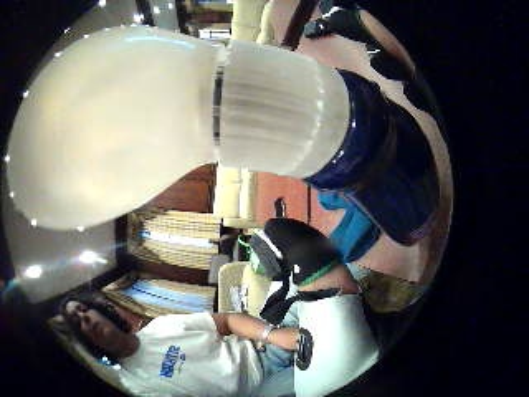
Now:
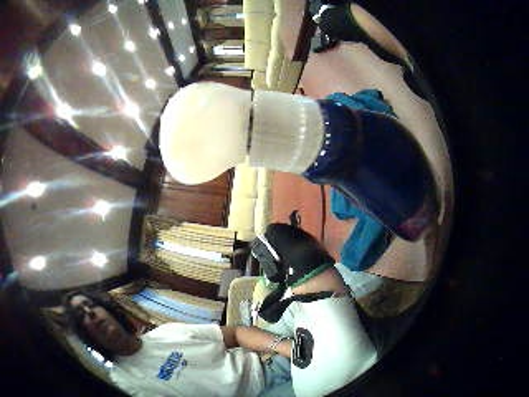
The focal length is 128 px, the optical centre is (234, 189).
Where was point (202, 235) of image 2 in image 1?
[188, 223]
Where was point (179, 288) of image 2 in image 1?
[169, 277]
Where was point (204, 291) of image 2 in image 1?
[194, 278]
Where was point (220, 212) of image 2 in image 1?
[205, 198]
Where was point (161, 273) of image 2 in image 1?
[150, 264]
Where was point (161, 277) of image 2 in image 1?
[150, 267]
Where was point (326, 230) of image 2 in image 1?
[312, 219]
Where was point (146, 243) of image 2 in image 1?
[133, 235]
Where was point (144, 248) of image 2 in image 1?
[131, 240]
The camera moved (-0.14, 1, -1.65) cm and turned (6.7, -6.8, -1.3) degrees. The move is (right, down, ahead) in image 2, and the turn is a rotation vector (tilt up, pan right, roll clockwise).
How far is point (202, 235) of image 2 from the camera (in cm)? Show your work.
Match in image 1: (188, 223)
Lens distortion: small
Without the rotation = (188, 223) rotated by (-6.7, 6.8, 1.3) degrees = (202, 237)
Parallax in y = 237 − 235 = 2 px, too small to triangulate
Depth ≈ 330.8 cm
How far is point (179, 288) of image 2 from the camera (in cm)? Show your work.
Match in image 1: (169, 277)
Lens distortion: too large to triangulate
Depth ≈ 299.7 cm
